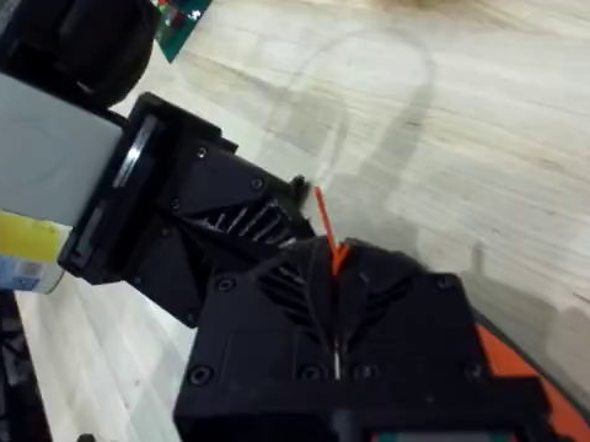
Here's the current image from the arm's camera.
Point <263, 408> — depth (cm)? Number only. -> 10.0
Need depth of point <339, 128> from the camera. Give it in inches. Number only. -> 14.8
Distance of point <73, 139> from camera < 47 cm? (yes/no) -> yes
